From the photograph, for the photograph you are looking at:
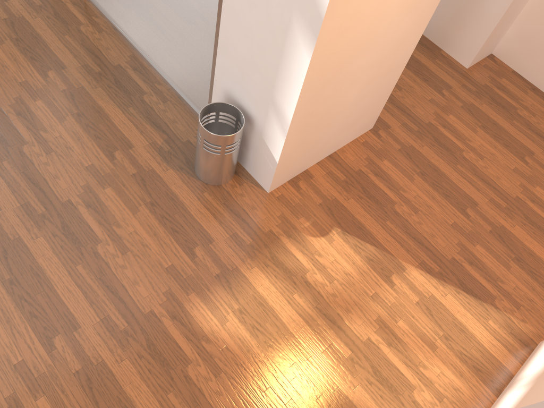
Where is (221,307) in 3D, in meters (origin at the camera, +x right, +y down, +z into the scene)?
(-0.26, 0.53, 2.42)

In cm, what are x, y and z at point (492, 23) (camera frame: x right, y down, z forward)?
(169, -139, 362)

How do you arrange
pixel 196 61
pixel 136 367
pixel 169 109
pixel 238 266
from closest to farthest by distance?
pixel 136 367, pixel 238 266, pixel 196 61, pixel 169 109

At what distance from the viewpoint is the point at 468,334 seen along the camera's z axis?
260 centimetres

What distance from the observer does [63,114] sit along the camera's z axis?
9.54 ft

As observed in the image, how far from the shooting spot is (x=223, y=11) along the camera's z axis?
7.63ft

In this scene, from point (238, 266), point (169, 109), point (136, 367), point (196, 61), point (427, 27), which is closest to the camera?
point (136, 367)

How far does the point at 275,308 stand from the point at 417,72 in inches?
93.8

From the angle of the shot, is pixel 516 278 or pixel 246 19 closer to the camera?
pixel 246 19

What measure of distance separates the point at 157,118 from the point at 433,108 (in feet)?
6.75

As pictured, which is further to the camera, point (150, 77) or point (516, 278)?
point (150, 77)

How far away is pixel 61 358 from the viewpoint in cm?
215

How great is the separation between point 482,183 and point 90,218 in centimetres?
255

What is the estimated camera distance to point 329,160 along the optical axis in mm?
3109

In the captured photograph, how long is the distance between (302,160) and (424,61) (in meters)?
1.75

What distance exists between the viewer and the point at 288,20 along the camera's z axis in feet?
6.62

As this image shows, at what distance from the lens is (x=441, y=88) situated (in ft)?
12.3

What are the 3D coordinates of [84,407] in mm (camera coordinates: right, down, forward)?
(-822, 891, 2061)

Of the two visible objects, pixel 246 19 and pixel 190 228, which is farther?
pixel 190 228

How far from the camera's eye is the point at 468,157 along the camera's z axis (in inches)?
133

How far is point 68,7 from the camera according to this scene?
345 cm

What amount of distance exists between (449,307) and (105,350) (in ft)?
6.07

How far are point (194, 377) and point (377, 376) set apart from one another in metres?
0.91
